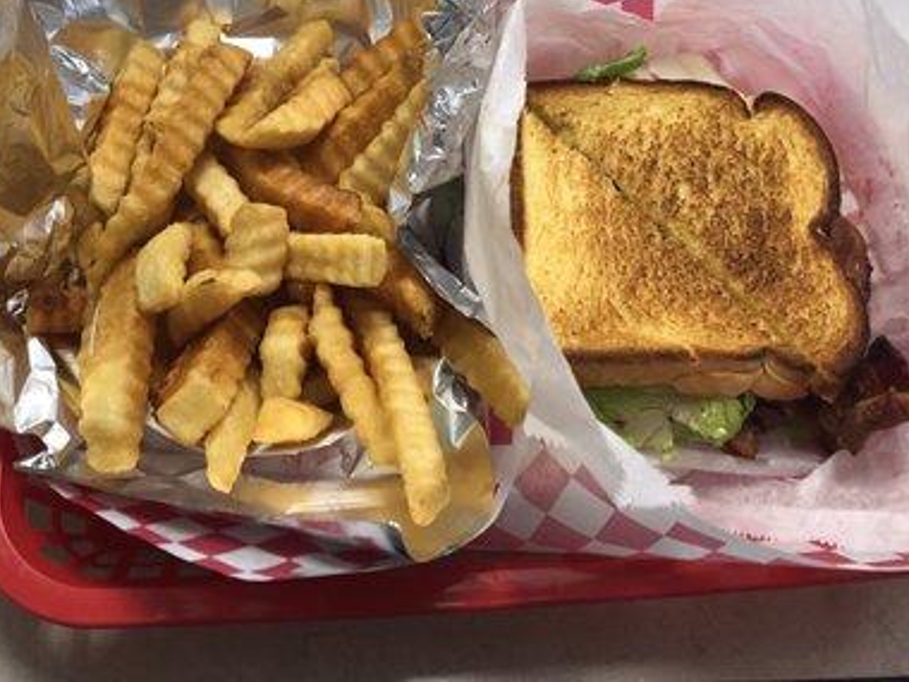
Measured in 3D, the distance from pixel (410,269) to the toasted bread slice at (716,226) is 0.111 m.
Seen from the camera, the crinkle cut french fry at (168,159) lies at a depth of 0.486 m.
The scene depth at the pile of french fries is 0.467 m.
The nearer to the camera, of pixel (221,283) and the toasted bread slice, is pixel (221,283).
The lettuce leaf at (668,417) is at a depth of 0.509 m.
From the viewpoint of this photo, the red plastic tray at (190,594) is 0.457 m away.
Taking depth into account, the crinkle cut french fry at (168,159) and pixel (53,56) are 0.081 m apart.
Taking depth into account, the lettuce leaf at (668,417) and the red plastic tray at (190,594) are 0.154 m apart.
